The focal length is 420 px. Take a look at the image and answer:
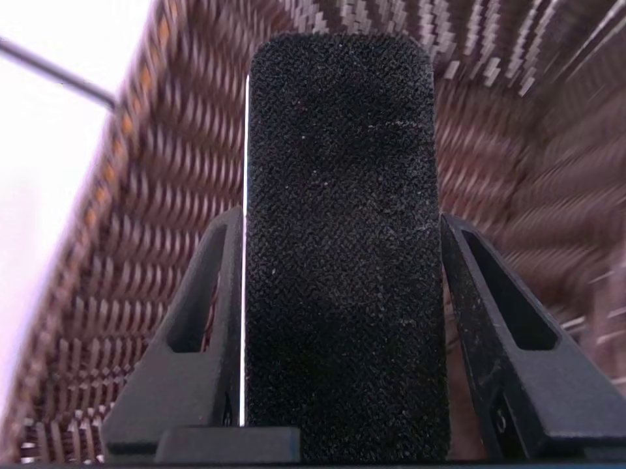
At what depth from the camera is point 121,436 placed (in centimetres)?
6.9

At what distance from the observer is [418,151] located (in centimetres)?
11.7

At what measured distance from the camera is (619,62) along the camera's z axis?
0.151 metres

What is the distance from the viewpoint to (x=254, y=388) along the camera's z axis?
0.354 ft

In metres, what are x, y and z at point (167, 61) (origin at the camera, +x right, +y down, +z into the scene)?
(-0.060, -0.071, 0.173)

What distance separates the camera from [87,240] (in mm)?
171

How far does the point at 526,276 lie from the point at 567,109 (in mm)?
78

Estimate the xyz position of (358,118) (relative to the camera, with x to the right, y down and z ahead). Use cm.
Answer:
(1.3, -3.3, 11.8)

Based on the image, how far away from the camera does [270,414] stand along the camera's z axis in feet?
0.350

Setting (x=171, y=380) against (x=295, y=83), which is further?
(x=295, y=83)

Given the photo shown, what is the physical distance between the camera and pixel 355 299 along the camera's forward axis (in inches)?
4.37

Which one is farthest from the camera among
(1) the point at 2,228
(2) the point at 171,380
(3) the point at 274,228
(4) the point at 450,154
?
(4) the point at 450,154

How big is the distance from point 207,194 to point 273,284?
4.63 inches

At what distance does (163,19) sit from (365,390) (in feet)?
0.515

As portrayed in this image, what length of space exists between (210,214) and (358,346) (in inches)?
5.32

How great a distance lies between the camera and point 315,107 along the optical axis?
119 millimetres

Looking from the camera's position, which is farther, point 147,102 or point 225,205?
point 225,205
